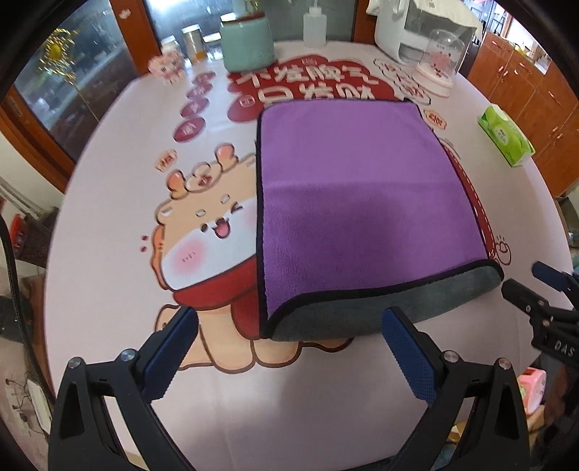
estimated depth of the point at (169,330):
87 mm
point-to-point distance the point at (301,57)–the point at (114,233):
525 mm
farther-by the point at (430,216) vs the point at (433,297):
40 mm
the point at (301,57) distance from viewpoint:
384 mm
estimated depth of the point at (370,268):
206 mm
